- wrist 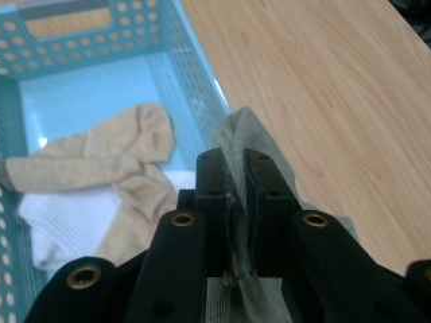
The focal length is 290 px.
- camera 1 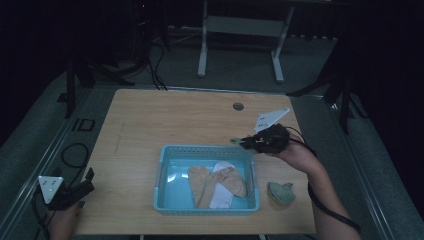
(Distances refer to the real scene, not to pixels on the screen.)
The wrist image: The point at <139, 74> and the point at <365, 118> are 272 mm apart.
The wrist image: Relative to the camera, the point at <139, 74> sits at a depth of 337 mm.
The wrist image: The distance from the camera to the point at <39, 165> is 244 mm.
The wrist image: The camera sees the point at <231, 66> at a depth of 362 mm.
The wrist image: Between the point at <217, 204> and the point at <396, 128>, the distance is 355 mm.
